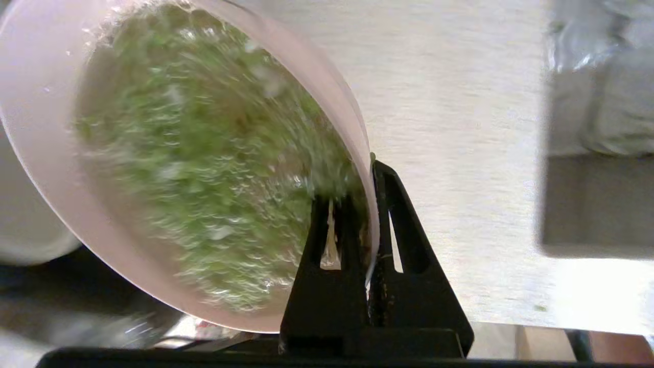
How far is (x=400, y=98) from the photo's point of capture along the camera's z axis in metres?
0.30

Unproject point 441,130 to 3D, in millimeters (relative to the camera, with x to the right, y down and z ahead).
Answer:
(101, -49, 296)

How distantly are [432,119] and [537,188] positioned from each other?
112mm

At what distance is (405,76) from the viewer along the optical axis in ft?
0.94

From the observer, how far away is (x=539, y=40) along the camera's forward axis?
0.806 feet

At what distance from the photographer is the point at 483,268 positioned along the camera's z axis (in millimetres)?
342

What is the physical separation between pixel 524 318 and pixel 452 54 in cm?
28.8

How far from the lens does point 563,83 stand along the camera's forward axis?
0.849 ft

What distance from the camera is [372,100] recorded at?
30.5cm

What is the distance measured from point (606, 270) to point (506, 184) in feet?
0.44

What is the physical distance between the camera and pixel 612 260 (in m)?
0.31

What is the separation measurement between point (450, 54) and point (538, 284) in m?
0.24

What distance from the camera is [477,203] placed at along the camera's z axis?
1.031 ft

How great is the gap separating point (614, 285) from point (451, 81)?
25.4cm

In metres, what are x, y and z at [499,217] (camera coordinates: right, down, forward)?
(0.163, 0.032, 0.314)

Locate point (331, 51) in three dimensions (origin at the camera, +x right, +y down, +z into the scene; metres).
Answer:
(0.002, -0.120, 0.296)

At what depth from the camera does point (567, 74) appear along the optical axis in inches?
10.16
